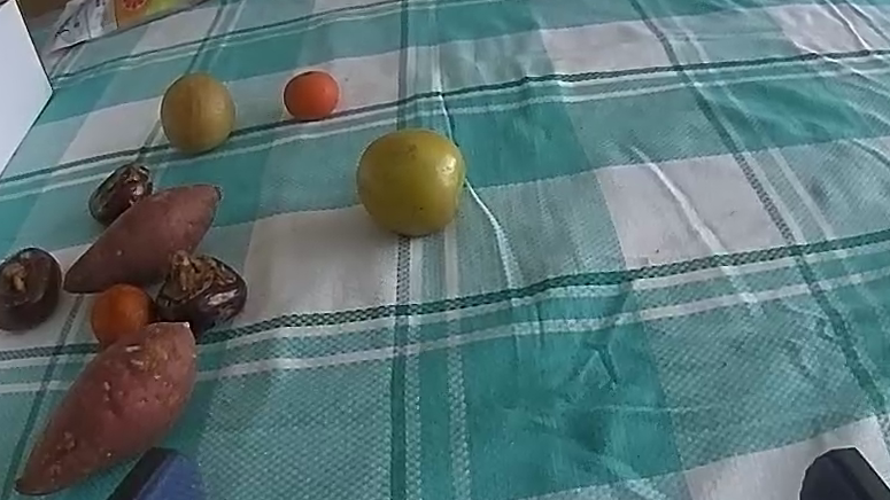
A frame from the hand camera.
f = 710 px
Q1. I'm curious how wide the yellow-green fruit is. In cm, please. Reply in plain English.
A1. My estimate is 5.0 centimeters.

